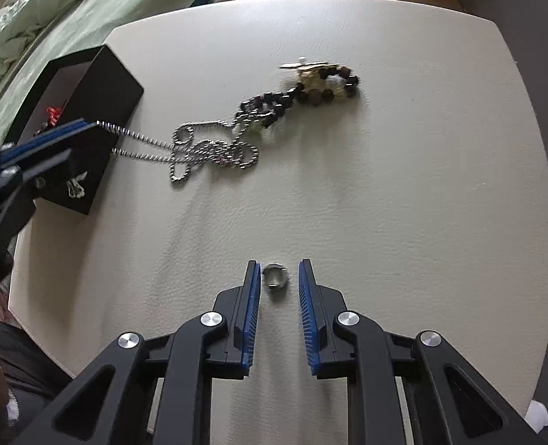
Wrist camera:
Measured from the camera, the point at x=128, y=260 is 15.4 cm away.
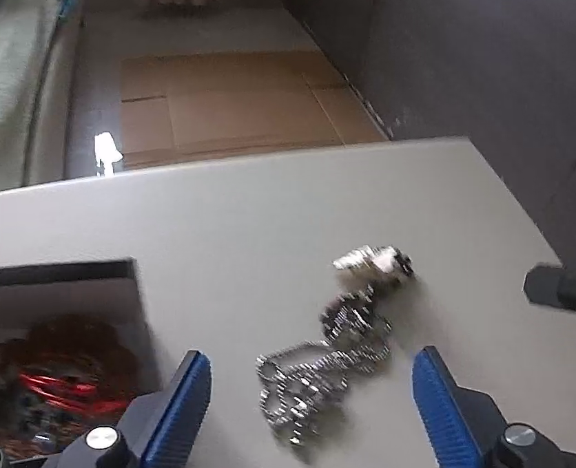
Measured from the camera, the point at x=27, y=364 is 17.5 cm away.
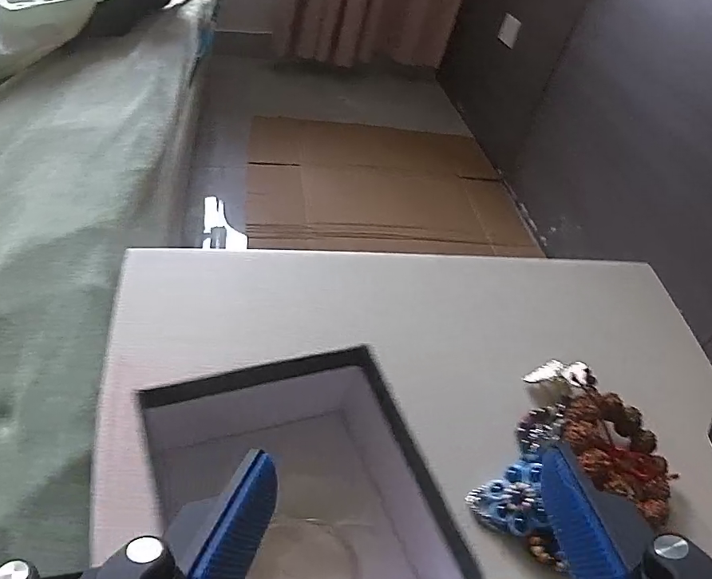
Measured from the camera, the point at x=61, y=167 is 35.4 cm away.
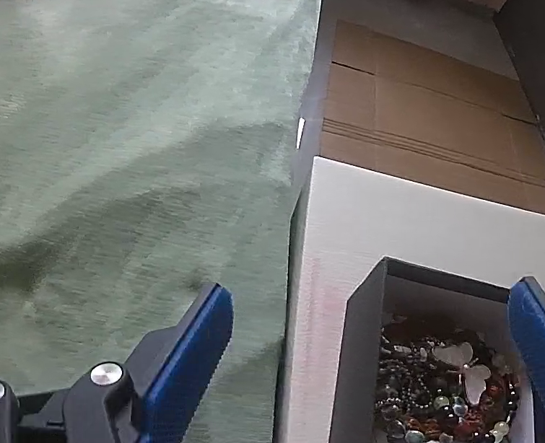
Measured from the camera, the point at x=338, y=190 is 31.4 cm away.
